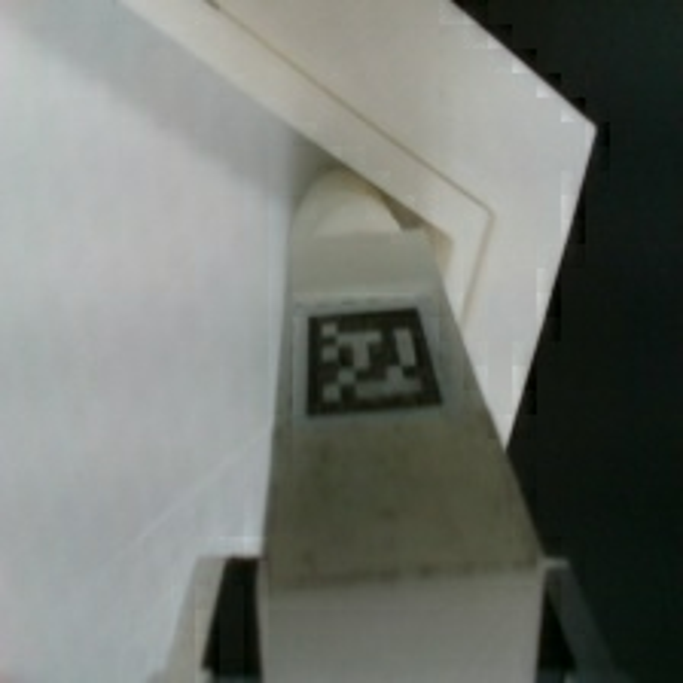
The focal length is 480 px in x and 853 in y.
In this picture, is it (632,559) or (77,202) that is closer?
(77,202)

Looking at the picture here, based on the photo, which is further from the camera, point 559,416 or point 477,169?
point 559,416

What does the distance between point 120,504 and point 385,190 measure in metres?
0.098

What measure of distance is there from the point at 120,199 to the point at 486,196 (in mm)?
97

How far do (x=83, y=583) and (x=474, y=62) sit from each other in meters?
0.143

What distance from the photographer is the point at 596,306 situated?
16.3 centimetres

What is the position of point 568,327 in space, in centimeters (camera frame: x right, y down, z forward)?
(7.5, -0.2, 16.3)

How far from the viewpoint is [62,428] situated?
141mm

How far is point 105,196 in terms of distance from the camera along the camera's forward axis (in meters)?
0.131

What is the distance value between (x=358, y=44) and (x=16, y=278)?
99mm

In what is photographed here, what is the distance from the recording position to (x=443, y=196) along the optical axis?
119 mm

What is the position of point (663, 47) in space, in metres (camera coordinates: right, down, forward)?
(0.098, -0.050, 0.149)

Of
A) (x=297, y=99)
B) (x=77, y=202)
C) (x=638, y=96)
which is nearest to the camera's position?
(x=297, y=99)

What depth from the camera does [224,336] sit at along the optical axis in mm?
144

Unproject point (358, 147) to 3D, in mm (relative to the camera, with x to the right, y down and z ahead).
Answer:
(3, -25, 113)

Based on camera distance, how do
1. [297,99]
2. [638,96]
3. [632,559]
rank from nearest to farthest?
[297,99] < [638,96] < [632,559]

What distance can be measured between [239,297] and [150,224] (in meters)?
0.026

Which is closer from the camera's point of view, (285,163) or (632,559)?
(285,163)

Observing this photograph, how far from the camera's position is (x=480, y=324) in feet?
0.417

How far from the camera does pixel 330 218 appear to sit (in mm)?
120

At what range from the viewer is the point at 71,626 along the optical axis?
15.4 cm

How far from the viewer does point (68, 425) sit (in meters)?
0.142

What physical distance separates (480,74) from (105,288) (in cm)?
10.5
